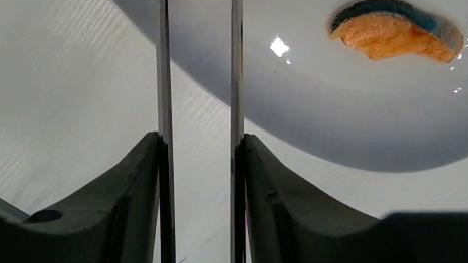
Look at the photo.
Estimate depth: the food located at (383, 28). Answer in centimeters.
22.7 cm
Determine the physical width of the food located at (383, 28). Answer in centimeters.
3.2 cm
Need the food located at (383, 28)'s length. Answer in centimeters.
7.7 cm
